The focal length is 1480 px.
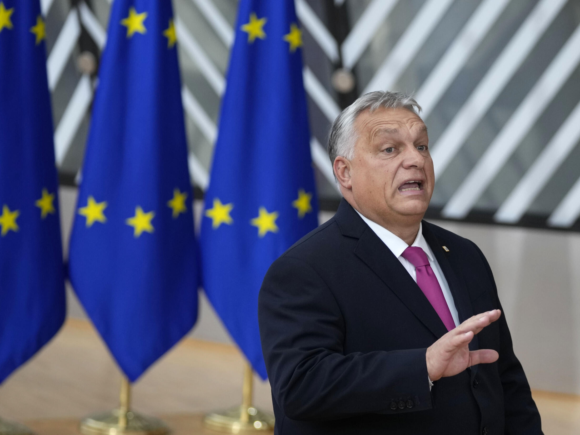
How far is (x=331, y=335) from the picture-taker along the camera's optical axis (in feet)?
9.79

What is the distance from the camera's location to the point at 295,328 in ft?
9.75

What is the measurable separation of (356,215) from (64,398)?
6062 mm

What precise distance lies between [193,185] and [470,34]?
3042 mm

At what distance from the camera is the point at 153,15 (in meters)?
7.68

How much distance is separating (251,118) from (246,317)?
110 centimetres

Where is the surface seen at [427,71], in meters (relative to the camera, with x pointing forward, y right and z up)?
(11.60, 1.08, 1.14)

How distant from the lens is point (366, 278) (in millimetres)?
3185

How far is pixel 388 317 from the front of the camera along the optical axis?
10.2 feet

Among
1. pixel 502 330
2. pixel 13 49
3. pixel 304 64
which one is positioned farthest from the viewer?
pixel 304 64

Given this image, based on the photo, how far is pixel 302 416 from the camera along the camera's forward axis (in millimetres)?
2938

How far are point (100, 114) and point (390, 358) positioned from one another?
16.5 feet

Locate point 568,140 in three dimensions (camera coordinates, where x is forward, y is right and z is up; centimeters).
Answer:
(1082, 203, 56)

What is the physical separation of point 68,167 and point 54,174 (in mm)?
6638

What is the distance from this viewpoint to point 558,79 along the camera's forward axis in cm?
1077

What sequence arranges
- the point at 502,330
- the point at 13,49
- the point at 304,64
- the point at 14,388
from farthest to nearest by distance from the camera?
the point at 304,64, the point at 14,388, the point at 13,49, the point at 502,330

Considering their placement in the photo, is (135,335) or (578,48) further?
(578,48)

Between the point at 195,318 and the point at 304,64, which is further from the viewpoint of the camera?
the point at 304,64

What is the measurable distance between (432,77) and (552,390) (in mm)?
2633

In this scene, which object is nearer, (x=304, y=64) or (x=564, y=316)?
(x=564, y=316)

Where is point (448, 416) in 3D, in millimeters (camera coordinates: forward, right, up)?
(3103, 332, -416)

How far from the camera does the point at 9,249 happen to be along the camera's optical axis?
7147mm

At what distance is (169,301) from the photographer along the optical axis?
7697 mm
